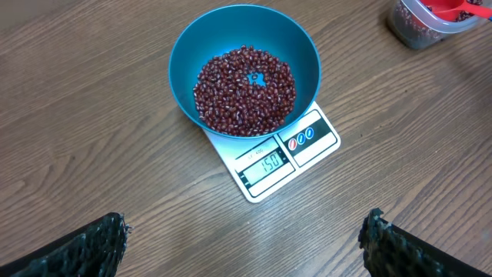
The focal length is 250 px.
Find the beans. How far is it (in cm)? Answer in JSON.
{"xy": [244, 91], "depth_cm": 32.3}
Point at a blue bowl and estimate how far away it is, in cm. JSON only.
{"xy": [181, 54], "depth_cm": 29.1}
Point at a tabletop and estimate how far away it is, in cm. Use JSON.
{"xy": [92, 138], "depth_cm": 35.5}
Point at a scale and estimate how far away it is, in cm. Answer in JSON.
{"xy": [311, 142], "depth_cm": 34.0}
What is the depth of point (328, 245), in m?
0.320
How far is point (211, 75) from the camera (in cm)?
33.2
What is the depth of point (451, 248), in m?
0.323
